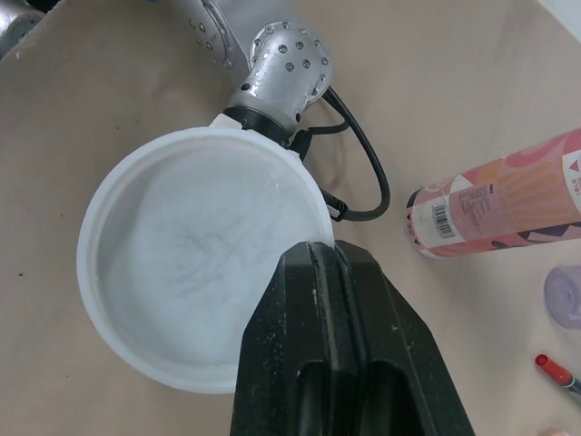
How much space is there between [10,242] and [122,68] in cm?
13.4

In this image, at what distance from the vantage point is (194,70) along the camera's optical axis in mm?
266

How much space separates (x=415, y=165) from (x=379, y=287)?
0.960 feet

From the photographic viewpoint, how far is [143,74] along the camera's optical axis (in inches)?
9.86

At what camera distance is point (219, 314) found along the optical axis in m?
0.109

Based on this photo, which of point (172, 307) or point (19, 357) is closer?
point (172, 307)

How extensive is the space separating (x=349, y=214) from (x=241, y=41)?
0.126 m

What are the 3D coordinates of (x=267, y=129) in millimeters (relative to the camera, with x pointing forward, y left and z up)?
(219, 16, 56)

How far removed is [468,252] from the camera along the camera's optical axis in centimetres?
28.8

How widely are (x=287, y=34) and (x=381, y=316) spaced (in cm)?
20.7

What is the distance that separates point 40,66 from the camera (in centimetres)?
22.5

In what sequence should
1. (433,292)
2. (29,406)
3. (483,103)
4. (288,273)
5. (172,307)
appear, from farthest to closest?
(483,103), (433,292), (29,406), (172,307), (288,273)

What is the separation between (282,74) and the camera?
21.6cm

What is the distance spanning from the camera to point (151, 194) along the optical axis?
0.329 feet

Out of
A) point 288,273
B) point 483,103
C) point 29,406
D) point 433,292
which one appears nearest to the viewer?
point 288,273

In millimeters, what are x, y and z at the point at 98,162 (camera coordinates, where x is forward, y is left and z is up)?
(228, 126, 38)

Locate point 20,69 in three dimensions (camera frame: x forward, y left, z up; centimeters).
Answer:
(22.0, 17.1, 9.5)

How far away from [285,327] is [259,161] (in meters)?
0.060

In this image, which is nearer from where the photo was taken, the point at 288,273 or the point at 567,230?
the point at 288,273

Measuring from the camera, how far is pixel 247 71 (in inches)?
8.80

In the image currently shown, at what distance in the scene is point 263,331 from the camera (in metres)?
0.063

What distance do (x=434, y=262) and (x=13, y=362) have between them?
1.036 feet

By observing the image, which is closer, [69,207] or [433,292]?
[69,207]
